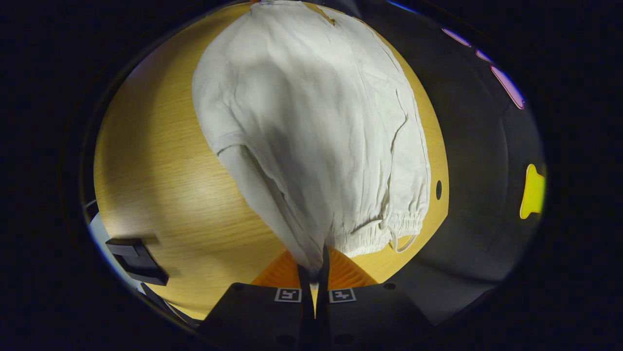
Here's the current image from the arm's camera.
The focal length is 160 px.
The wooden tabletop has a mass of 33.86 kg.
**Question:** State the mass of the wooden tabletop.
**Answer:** The wooden tabletop has a mass of 33.86 kg.

**Question:** How far do you reckon the point at pixel (384, 231) is from the point at pixel (311, 127)?
**Answer:** About 16.0 centimetres.

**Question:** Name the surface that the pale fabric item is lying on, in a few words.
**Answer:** A light wooden tabletop.

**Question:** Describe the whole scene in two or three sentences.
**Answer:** A wide-angle view looks down on a whitish garment with gathered edges and a cord, spread over a light wood table. A gripper with dark fingers and orange parts reaches in from the bottom. The area to the right of the table is dark, with a bright yellow patch, and the corners of the image are black.

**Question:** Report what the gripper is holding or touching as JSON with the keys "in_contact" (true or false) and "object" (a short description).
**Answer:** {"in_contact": true, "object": "whitish fabric garment"}

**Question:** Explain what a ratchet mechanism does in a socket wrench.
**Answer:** It lets the wrench drive a fastener in one direction while the handle swings back freely in the other.

